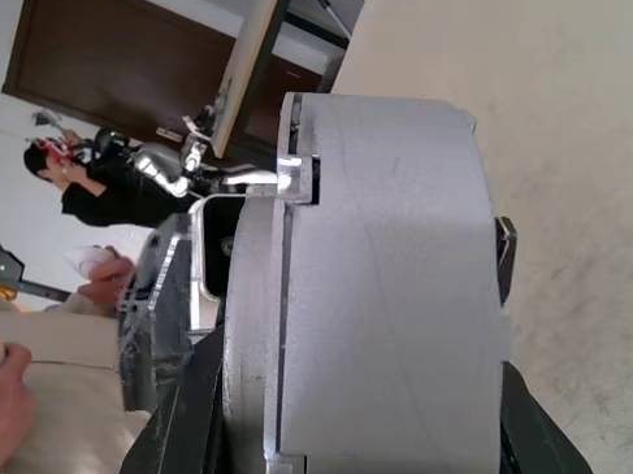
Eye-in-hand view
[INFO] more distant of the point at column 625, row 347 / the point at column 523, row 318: The point at column 523, row 318.
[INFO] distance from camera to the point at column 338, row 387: 6.2 cm.
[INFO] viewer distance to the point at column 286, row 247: 6.6 cm.
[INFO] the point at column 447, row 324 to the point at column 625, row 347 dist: 16.7 cm.
